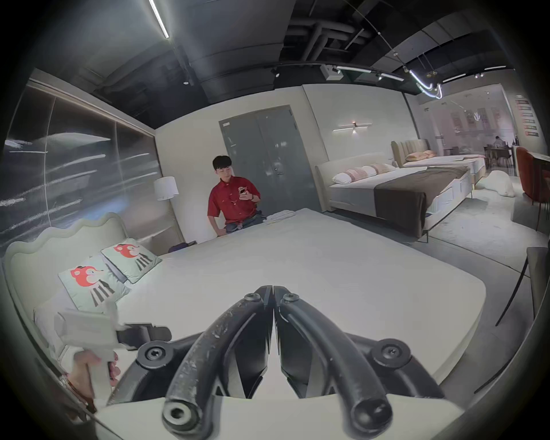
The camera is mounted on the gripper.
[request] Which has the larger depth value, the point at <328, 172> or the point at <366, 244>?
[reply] point at <328, 172>
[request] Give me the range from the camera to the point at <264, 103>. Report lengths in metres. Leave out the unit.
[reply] 2.70
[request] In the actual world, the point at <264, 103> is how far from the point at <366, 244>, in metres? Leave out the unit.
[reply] 3.27
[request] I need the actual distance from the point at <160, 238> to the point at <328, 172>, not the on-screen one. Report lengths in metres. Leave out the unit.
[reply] 3.11
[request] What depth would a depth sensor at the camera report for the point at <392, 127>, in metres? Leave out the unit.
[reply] 3.06
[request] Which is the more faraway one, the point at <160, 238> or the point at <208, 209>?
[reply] point at <160, 238>
